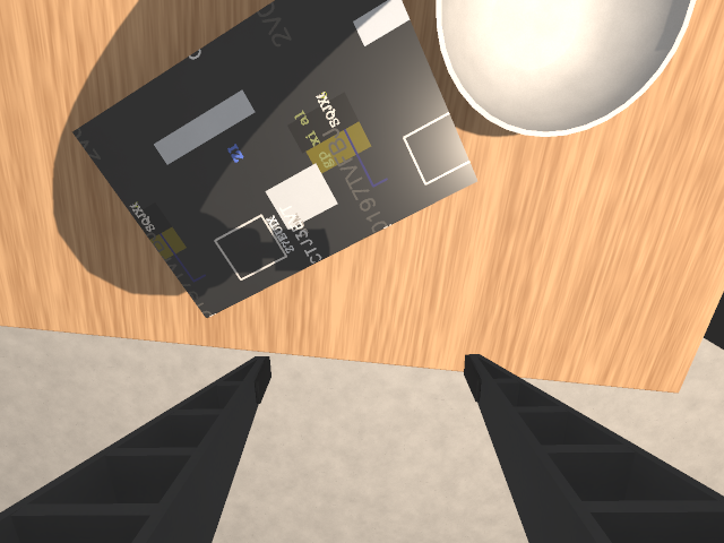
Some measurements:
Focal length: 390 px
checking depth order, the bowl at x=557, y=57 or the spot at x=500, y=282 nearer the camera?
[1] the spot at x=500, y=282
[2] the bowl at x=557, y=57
2

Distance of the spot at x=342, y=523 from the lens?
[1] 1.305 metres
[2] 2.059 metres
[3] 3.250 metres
1

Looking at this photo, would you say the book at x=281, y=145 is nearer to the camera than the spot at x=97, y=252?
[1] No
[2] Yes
2

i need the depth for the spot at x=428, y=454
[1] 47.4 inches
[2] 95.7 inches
1

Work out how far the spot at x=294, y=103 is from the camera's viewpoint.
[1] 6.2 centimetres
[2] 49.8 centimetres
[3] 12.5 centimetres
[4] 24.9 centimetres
4

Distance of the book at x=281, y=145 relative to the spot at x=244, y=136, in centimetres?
2.4 centimetres

